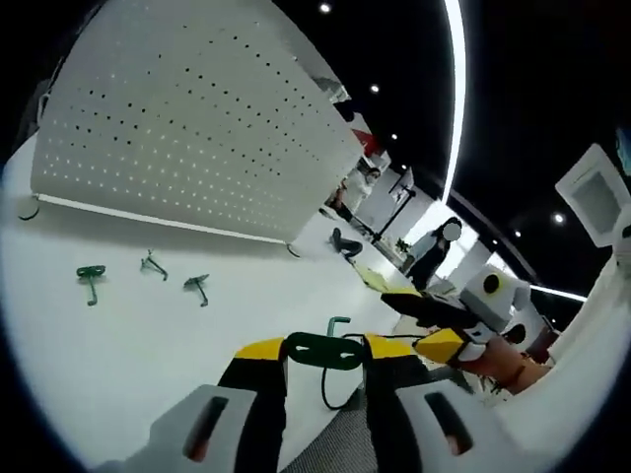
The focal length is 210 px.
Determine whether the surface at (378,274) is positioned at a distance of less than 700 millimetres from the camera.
no
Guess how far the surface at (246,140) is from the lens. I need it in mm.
322 millimetres
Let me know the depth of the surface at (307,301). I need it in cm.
45.3 centimetres
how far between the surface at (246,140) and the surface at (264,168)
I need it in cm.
8.2 centimetres
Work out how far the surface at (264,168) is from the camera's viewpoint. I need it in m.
0.396 metres
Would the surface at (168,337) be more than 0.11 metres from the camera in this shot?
yes
